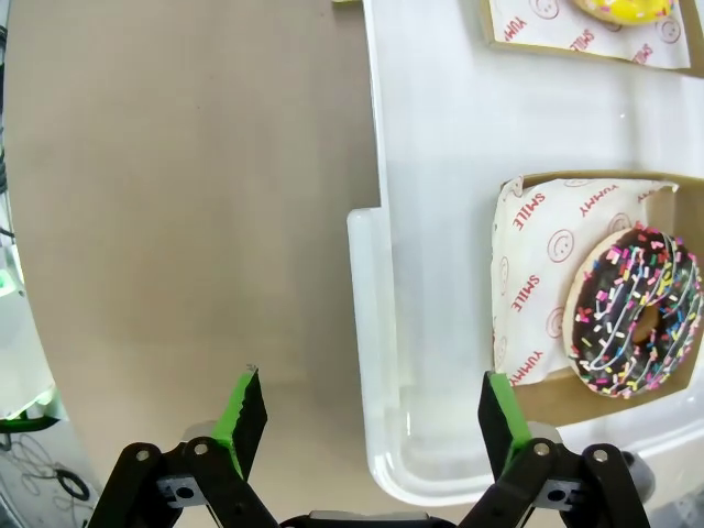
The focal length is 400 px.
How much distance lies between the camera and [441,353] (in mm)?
211

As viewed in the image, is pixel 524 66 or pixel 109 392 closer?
pixel 524 66

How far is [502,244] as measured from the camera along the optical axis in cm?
18.6

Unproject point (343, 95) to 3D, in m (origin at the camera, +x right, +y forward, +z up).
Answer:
(-0.004, 0.185, 0.089)

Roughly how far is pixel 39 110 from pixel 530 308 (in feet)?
1.081

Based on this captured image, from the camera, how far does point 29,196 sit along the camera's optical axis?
0.669 feet

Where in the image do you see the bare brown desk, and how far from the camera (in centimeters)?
(186, 197), 20.2 centimeters

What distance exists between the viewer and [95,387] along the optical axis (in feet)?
0.786

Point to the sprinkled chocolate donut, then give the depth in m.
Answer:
[631, 315], 0.163 m

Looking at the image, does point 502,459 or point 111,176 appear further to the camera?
point 111,176

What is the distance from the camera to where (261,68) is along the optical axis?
0.600 feet

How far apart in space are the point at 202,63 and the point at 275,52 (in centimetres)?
4.0

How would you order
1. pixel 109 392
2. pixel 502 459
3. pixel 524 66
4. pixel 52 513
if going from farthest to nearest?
1. pixel 52 513
2. pixel 109 392
3. pixel 524 66
4. pixel 502 459

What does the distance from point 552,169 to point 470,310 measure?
8.6cm

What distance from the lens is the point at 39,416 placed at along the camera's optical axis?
0.392m

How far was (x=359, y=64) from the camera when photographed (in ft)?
0.593

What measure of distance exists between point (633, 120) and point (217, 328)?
0.881 feet

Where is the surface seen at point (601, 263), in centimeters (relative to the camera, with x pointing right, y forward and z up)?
(12.3, 17.1, 0.5)

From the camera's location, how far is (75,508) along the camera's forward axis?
1.459 m
